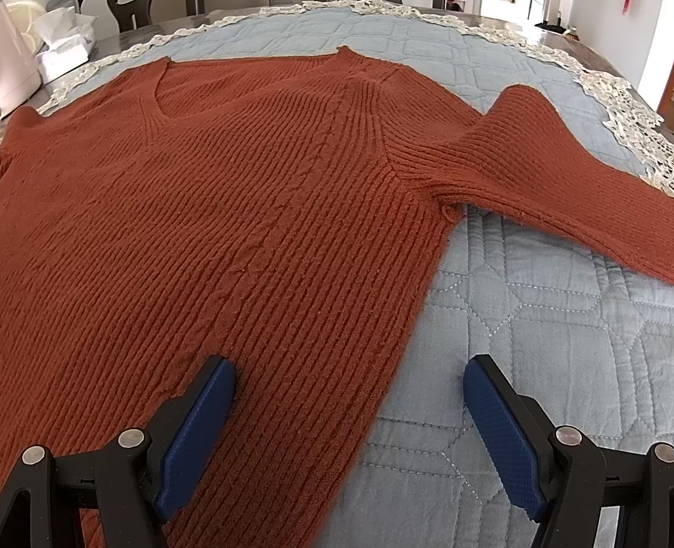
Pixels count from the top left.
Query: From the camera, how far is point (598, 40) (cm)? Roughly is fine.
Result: 163
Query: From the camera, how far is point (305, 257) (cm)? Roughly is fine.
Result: 13
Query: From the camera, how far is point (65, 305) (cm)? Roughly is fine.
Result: 12
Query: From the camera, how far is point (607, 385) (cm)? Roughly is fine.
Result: 10
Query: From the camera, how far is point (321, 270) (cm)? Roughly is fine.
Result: 13
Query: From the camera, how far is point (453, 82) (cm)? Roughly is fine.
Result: 24
